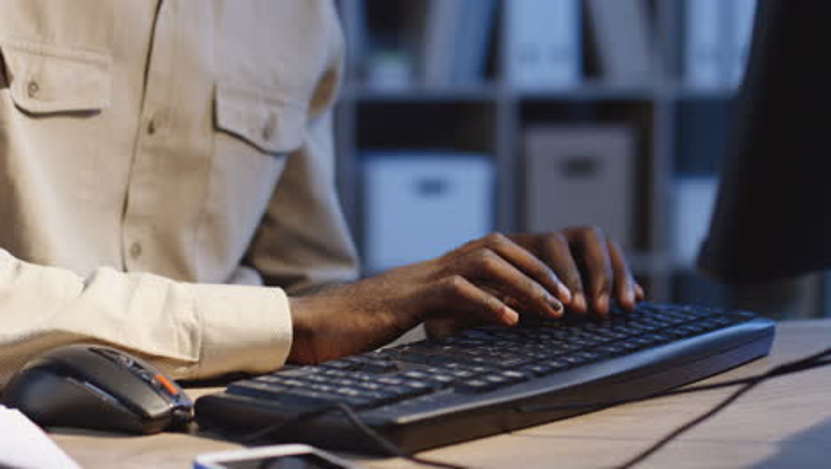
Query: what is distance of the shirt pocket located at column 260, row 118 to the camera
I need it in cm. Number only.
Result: 160.1
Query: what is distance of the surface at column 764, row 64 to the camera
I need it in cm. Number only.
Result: 114.6
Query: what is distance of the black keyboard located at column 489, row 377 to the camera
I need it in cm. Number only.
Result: 105.0
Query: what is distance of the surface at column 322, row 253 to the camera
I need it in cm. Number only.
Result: 173.6
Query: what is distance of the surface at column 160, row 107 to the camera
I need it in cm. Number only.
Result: 150.6
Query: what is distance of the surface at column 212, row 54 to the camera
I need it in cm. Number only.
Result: 154.9
